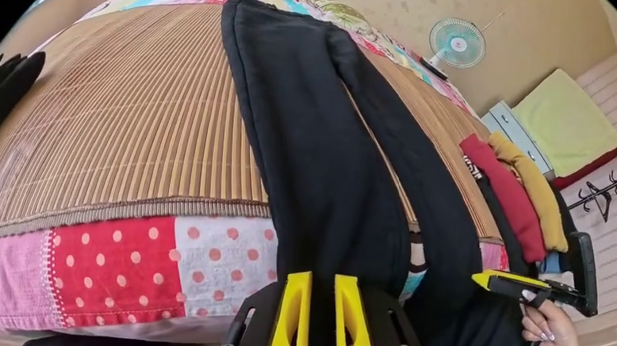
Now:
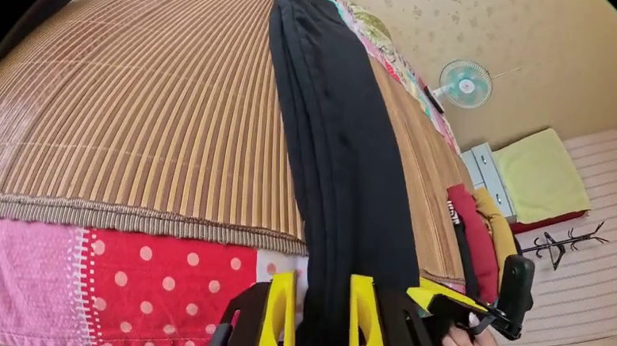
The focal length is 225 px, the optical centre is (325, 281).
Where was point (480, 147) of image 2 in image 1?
[498, 107]
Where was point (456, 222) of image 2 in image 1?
[478, 177]
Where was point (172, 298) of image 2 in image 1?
[107, 272]
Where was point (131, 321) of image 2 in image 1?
[82, 297]
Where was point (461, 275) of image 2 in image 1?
[496, 234]
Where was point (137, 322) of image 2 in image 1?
[87, 298]
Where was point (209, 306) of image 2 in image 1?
[137, 277]
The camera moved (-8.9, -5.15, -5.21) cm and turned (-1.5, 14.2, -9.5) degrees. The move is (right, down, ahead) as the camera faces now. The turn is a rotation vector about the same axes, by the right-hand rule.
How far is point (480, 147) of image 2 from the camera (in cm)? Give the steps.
Same point in image 1: (498, 107)
Lens distortion: too large to triangulate
Depth ≈ 196.1 cm
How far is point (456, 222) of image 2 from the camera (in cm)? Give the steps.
Same point in image 1: (478, 177)
Lens distortion: too large to triangulate
Depth ≈ 65.4 cm
